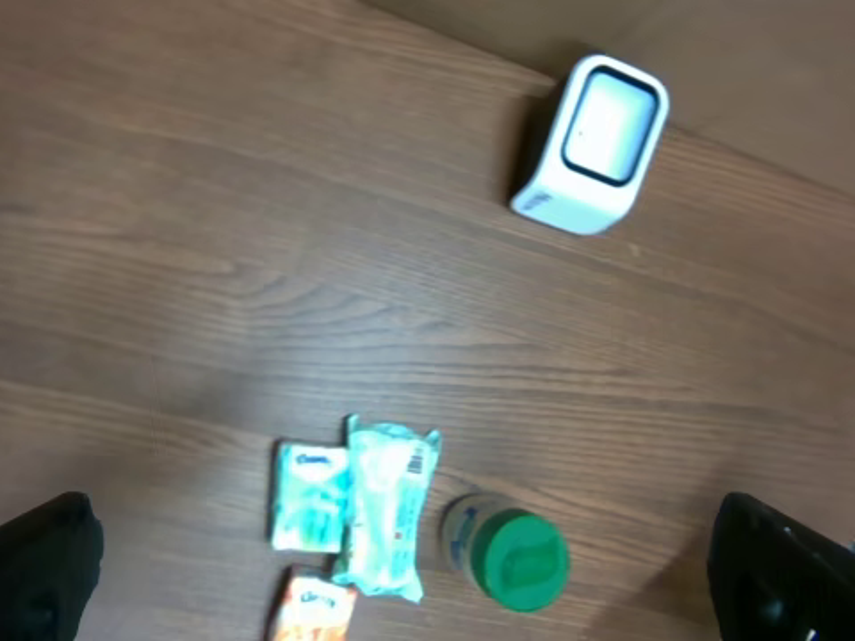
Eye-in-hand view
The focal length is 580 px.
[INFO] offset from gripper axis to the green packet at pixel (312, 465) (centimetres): 4.9 left / 20.6 down
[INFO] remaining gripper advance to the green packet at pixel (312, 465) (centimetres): 26.0
